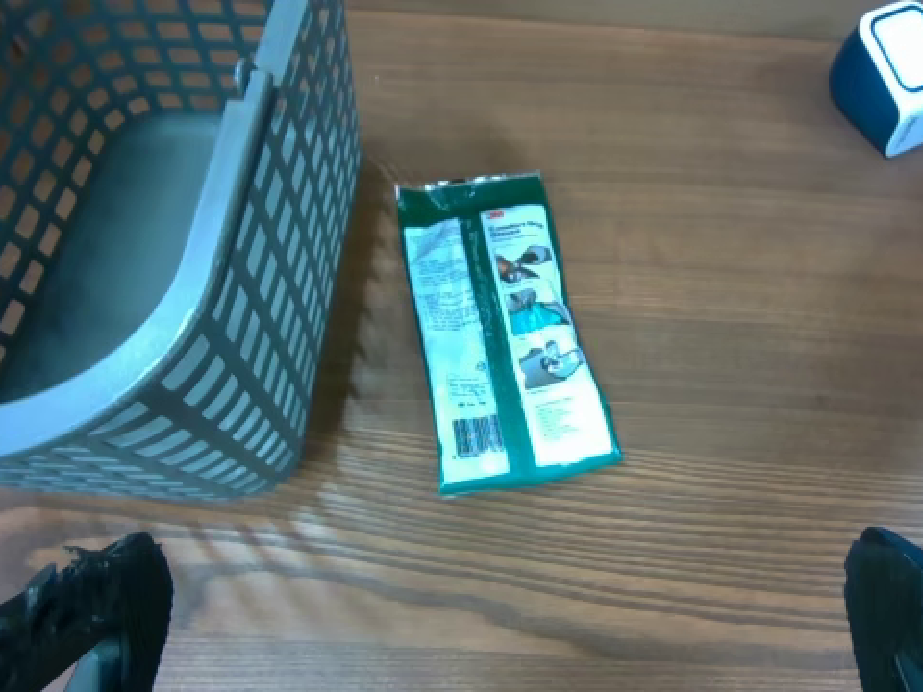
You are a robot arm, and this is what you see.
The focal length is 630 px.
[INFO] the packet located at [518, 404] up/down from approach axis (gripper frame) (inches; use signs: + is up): -7.1
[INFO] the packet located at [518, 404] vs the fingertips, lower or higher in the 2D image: higher
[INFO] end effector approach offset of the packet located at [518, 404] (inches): 13.5
